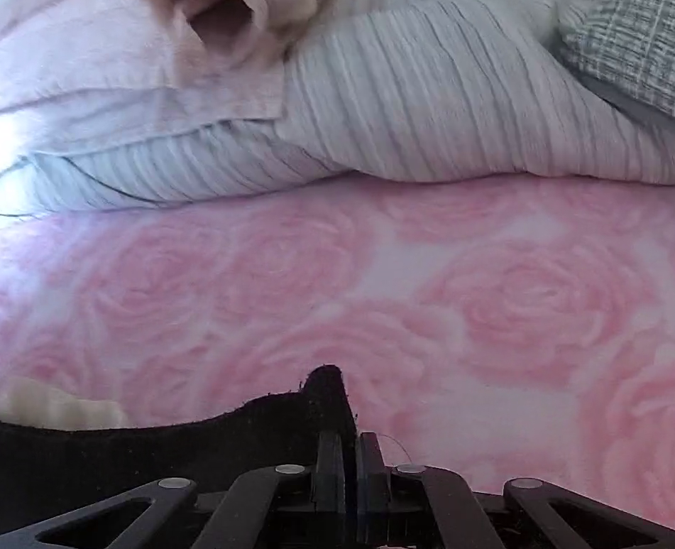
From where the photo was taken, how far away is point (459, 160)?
35.5 cm

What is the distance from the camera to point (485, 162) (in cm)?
35.2

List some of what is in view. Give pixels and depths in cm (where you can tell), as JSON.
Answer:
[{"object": "pink towel", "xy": [99, 40]}, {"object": "striped duvet", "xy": [454, 125], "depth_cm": 35.4}]

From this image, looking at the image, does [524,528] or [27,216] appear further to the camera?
[27,216]

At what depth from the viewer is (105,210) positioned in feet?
1.392

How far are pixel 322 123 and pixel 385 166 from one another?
55 millimetres

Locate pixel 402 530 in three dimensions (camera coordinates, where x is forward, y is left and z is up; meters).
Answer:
(0.089, -0.012, -0.047)

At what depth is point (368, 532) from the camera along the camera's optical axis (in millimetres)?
89

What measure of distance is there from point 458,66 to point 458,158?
71mm

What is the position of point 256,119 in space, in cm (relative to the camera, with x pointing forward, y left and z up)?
(38.1, 6.0, 11.6)

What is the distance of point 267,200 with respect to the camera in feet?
1.196

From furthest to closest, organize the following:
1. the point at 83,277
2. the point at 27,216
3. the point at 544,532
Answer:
the point at 27,216 → the point at 83,277 → the point at 544,532

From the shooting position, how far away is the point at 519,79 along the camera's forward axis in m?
0.349

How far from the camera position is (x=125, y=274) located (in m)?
0.328

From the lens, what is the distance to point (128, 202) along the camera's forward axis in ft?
1.340

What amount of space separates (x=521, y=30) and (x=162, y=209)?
31.0 centimetres

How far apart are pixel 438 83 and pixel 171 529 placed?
1.144 ft

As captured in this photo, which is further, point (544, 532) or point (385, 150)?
point (385, 150)
